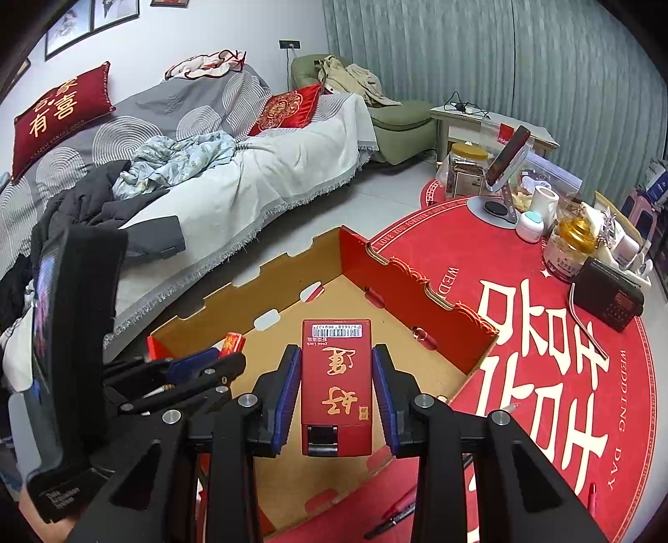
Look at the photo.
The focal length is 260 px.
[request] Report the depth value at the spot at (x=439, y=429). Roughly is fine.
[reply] That's 6 cm.
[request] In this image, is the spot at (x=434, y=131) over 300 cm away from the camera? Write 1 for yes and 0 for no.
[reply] 0
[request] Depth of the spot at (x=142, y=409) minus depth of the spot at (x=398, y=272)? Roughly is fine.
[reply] About -21 cm.
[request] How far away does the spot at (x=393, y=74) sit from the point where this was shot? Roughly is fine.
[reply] Its depth is about 176 cm.
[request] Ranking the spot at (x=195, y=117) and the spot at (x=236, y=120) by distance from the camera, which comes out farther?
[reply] The spot at (x=236, y=120) is farther.
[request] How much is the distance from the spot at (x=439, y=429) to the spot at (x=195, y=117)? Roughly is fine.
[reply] Approximately 157 cm.
